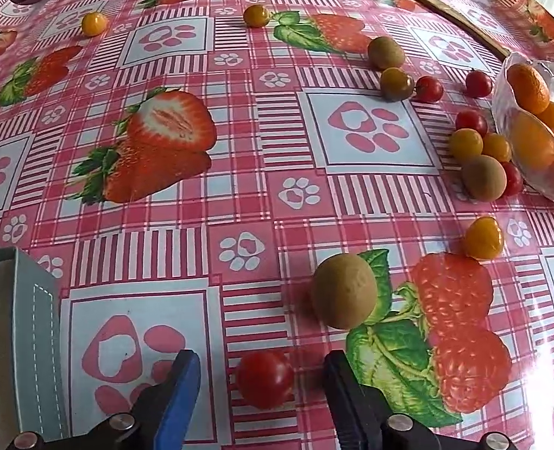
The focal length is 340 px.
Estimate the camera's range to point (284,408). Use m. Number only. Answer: 0.112
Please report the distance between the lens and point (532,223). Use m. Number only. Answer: 0.163
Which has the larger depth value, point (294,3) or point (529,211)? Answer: point (294,3)
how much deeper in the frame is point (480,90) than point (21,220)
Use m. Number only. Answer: 0.064
